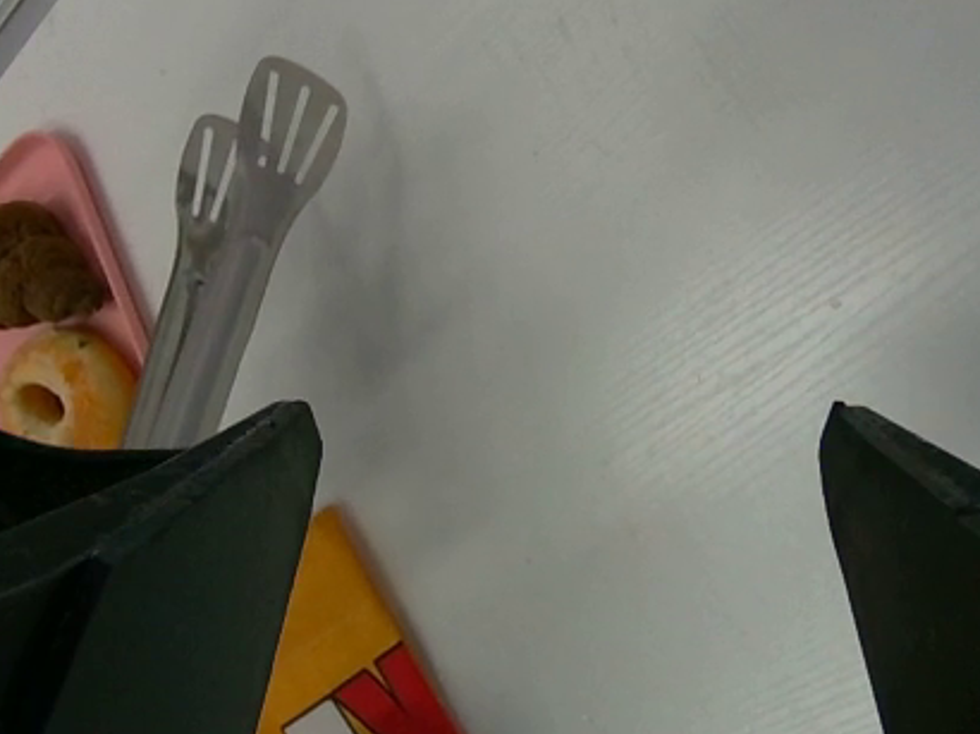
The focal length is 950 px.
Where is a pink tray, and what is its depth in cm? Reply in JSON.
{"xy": [37, 166], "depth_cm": 54.0}
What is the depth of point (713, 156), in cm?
35.6
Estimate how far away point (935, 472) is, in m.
0.11
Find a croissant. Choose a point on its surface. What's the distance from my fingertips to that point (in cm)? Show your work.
Where the fingertips would meet: at (563, 424), depth ≈ 14.9 cm
Croissant: at (22, 273), depth ≈ 49.5 cm
Forward = object depth − fingertip depth = 49.5 − 14.9 = 34.6 cm
Right of the fingertips ≈ -28.6 cm
Down from the fingertips ≈ -3.1 cm
Total distance = √(forward² + right² + down²) = √(34.6² + (-28.6)² + (-3.1)²) = 45.0 cm
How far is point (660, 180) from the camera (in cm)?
36.6
